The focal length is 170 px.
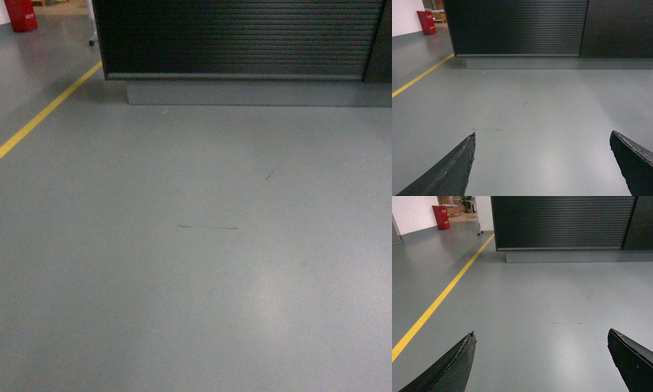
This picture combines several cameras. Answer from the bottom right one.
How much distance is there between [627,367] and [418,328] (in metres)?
1.128

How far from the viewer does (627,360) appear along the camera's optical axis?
0.081 metres

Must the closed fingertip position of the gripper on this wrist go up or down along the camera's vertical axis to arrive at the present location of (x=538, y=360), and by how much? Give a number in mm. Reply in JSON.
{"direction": "down", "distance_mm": 277}

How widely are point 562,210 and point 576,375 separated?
143.6 cm

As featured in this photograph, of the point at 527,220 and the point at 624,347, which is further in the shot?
the point at 527,220

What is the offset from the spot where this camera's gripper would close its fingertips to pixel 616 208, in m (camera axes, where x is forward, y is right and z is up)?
(1.441, 0.835, 0.861)

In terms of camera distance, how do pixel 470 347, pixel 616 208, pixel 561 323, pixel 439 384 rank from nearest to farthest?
pixel 439 384 < pixel 470 347 < pixel 561 323 < pixel 616 208

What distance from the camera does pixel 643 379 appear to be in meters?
0.073

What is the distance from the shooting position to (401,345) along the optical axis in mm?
854

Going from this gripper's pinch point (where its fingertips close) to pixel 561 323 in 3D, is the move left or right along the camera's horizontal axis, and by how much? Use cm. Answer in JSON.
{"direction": "right", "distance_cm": 19.7}

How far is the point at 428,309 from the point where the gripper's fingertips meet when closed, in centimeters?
121.5

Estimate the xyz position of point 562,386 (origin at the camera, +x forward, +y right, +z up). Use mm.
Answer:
(669, 147, -365)

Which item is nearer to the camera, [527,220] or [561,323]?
[561,323]

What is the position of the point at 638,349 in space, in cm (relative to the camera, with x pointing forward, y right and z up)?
(7.7, 5.3, -2.5)

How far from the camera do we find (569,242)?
5.549 feet

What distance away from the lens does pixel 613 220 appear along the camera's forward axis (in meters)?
1.593

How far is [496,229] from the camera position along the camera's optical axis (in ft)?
5.321

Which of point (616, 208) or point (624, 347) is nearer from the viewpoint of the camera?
point (624, 347)

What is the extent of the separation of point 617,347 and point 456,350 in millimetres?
84

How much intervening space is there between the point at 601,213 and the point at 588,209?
13.9cm

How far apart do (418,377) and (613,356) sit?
98mm

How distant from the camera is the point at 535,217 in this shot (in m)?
1.575

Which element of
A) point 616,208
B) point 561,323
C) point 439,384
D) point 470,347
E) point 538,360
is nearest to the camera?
point 439,384

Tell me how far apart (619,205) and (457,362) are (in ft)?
6.320

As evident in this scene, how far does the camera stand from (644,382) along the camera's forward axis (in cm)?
7.3

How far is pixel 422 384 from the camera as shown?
0.063 m
